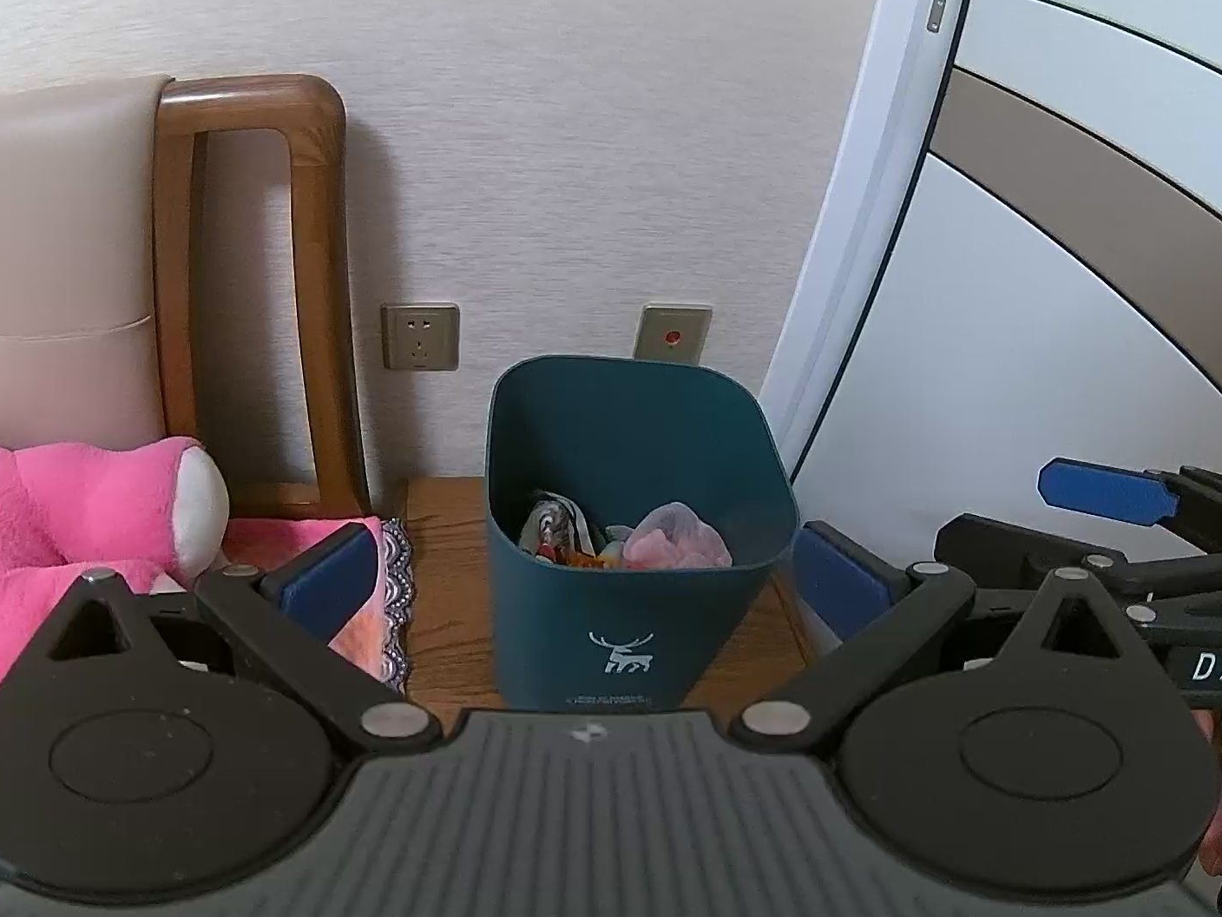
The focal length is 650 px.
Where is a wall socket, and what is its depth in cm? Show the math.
Pixel: (421, 338)
Endpoints: (381, 337), (459, 337)
Size in the image = 459 - 381 = 78 px
True size ~ 8.1 cm
Depth = focal length * true size / size in the image = 650 * 8.1 / 78 = 67.5 cm
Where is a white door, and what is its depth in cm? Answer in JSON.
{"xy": [1072, 316], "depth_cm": 38.6}
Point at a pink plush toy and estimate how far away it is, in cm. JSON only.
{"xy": [74, 516], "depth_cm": 41.1}
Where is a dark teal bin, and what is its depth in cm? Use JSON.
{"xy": [638, 629], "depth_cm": 41.0}
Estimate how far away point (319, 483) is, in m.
0.62
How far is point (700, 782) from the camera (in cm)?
5.2
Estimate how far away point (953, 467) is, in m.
0.54
